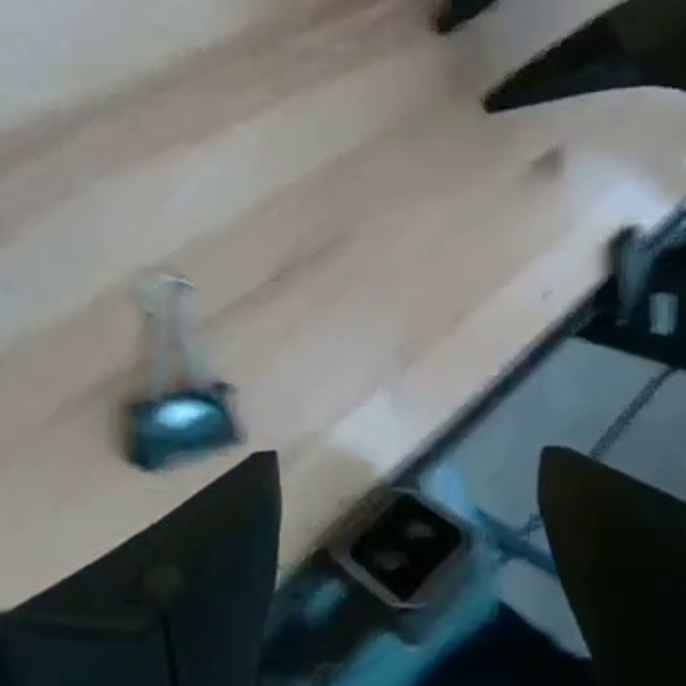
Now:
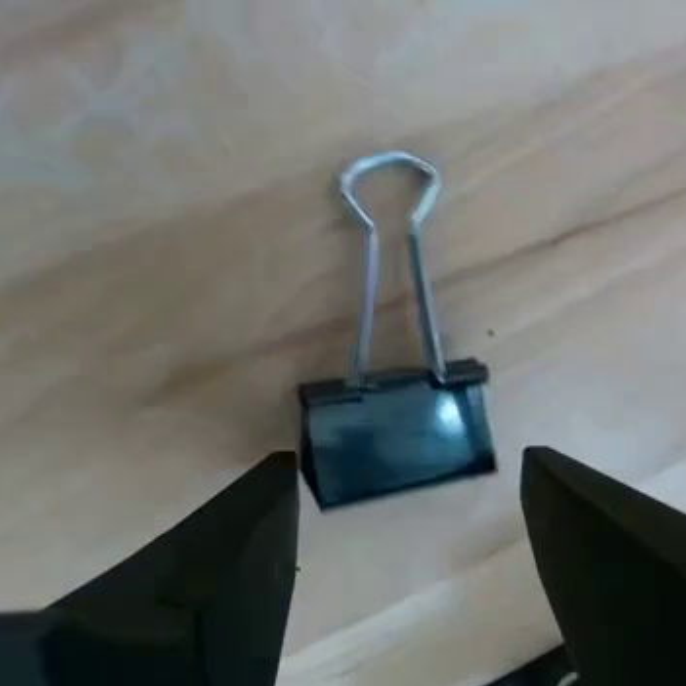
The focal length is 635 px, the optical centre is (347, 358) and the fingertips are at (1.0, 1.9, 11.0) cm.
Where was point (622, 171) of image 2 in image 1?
[289, 246]
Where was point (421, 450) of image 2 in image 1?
[199, 432]
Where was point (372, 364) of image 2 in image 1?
[169, 385]
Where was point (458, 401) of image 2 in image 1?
[214, 404]
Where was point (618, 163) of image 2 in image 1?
[285, 243]
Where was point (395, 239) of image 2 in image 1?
[169, 318]
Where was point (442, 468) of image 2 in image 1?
[214, 438]
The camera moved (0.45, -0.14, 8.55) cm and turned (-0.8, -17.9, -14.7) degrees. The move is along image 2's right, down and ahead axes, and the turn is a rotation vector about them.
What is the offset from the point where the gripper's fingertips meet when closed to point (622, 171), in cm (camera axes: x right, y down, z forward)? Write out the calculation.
Same point in image 1: (289, 246)
Lens distortion: small
Corrected for the turn = (289, 246) rotated by (0.8, 17.9, 14.7) degrees = (521, 248)
Disparity in x = 521 - 622 = -101 px
Pixels from centre = 521 - 347 = 174 px
Depth = (focal length * move right - pixels from centre * move ahead) / disparity = (635 * 0.45 - 174 * 8.55) / (-101) = (285.75 - 1487.7) / (-101) = -1201.95 / (-101) = 11.9 cm
Right of the camera = (x - centre x) * depth / focal length = (622 - 347) * 11.9 / 635 = 5.2 cm
Down from the camera = (y - centre y) * depth / focal length = (171 - 358) * 11.9 / 635 = -3.5 cm
Offset = (right, down, depth) - fingertips = (5.2, -3.5, 11.9) - (1.0, 1.9, 11.0) = (4.2, -5.4, 0.9) cm
Would the fingertips close on that exact spot? no
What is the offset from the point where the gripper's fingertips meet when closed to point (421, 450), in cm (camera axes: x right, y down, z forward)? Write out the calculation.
Same point in image 1: (199, 432)
Lens distortion: small
Corrected for the turn = (199, 432) rotated by (0.8, 17.9, 14.7) degrees = (386, 407)
Disparity in y = 407 - 450 = -43 px
Pixels from centre = 407 - 358 = 49 px
Depth = (focal length * move down - pixels from centre * move ahead) / disparity = (635 * (-0.14) - 49 * 8.55) / (-43) = (-88.9 - 418.95) / (-43) = -507.85 / (-43) = 11.8 cm
Right of the camera = (x - centre x) * depth / focal length = (421 - 347) * 11.8 / 635 = 1.4 cm
Down from the camera = (y - centre y) * depth / focal length = (450 - 358) * 11.8 / 635 = 1.7 cm
Offset = (right, down, depth) - fingertips = (1.4, 1.7, 11.8) - (1.0, 1.9, 11.0) = (0.4, -0.2, 0.8) cm
Would the fingertips close on that exact spot? maybe
